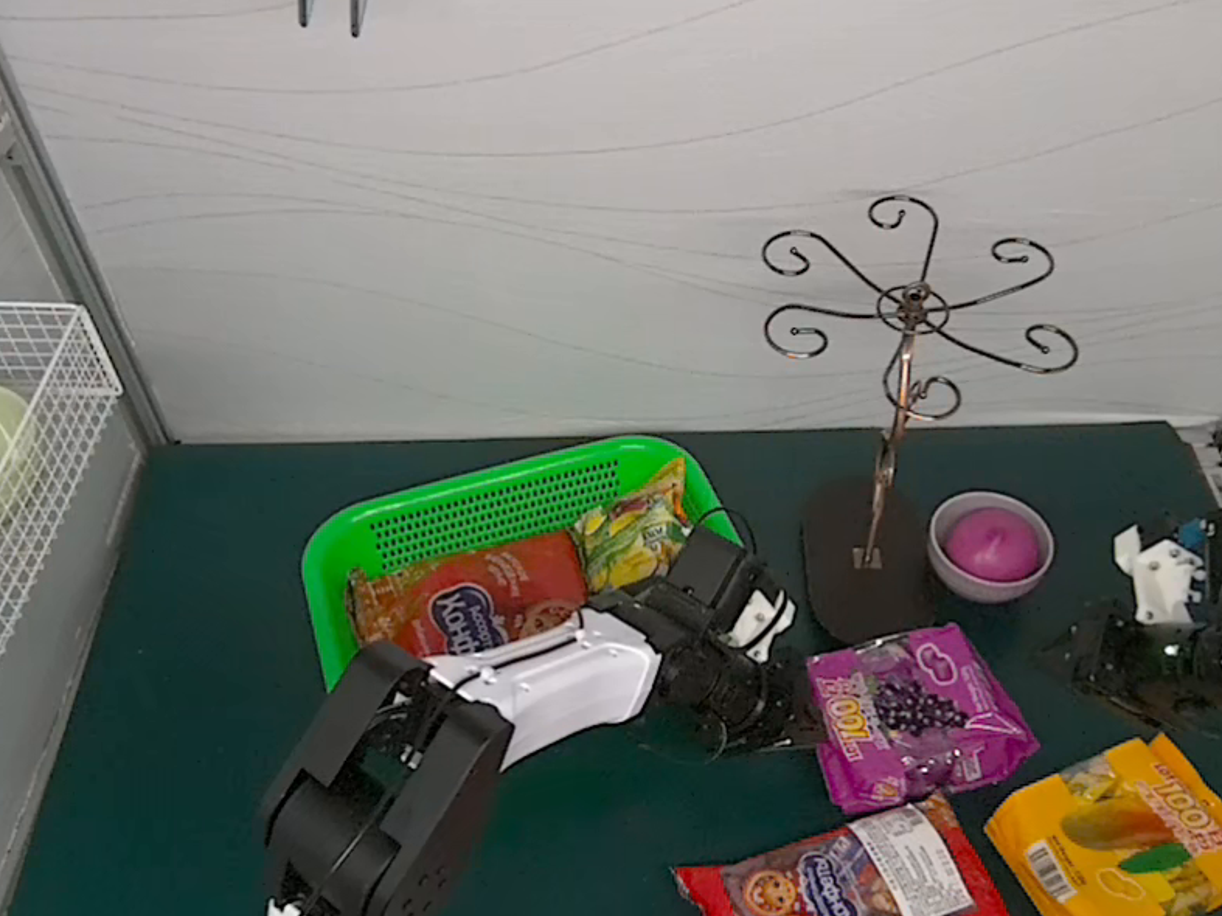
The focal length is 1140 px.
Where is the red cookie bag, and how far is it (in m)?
(427, 606), 1.021 m
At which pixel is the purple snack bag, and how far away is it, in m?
(913, 719), 0.958 m
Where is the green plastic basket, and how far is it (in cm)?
(542, 499), 110.8 cm
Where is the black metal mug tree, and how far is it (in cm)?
(870, 547), 109.9 cm
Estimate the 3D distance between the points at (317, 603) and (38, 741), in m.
0.316
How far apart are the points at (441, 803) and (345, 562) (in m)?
0.542
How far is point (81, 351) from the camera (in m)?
0.781
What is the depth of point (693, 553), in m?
0.819
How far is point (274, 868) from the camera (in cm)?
56.9
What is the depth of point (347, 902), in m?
0.547
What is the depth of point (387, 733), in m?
0.596
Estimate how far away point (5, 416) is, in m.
0.726
